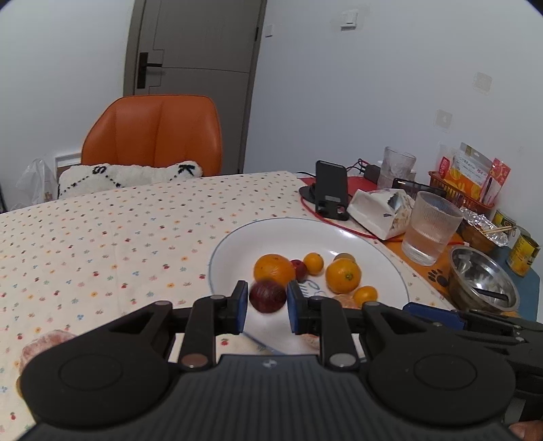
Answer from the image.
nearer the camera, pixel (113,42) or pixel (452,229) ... Pixel (452,229)
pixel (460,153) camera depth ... 57.9cm
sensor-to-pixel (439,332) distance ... 6.2cm
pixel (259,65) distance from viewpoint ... 148.9cm
